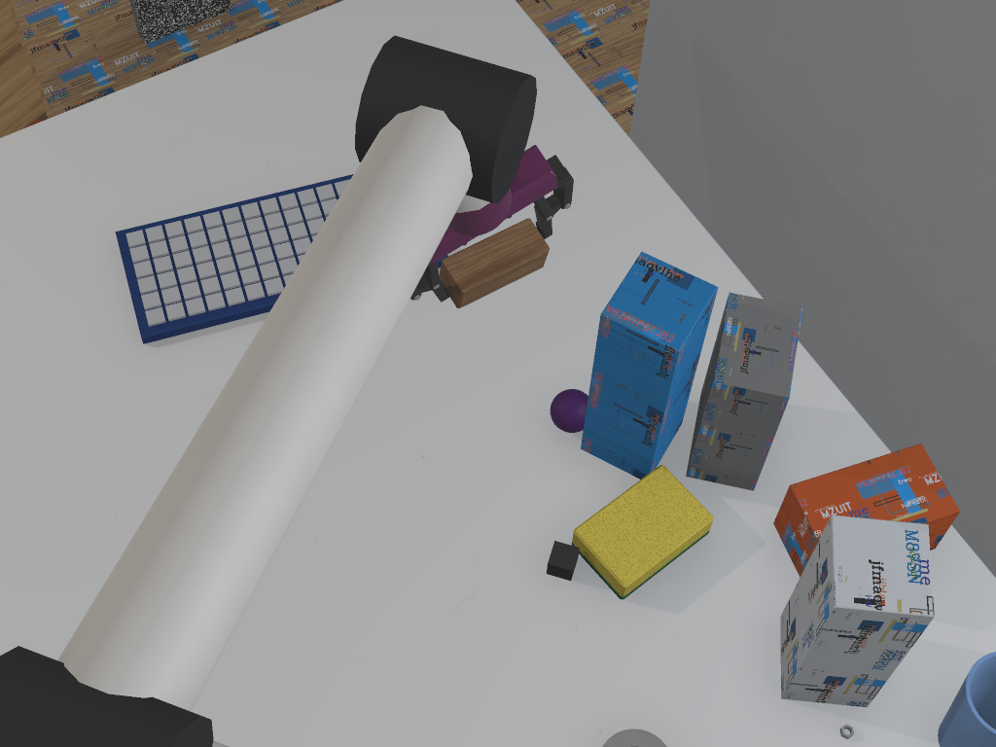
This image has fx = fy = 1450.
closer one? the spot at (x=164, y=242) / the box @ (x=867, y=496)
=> The box @ (x=867, y=496)
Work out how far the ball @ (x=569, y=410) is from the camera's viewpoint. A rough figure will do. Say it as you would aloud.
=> One hundred twenty-nine centimetres
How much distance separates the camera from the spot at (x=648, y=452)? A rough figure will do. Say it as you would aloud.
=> One hundred twenty-five centimetres
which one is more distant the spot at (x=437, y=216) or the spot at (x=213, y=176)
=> The spot at (x=213, y=176)
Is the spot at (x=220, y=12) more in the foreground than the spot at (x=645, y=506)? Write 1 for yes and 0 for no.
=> 0
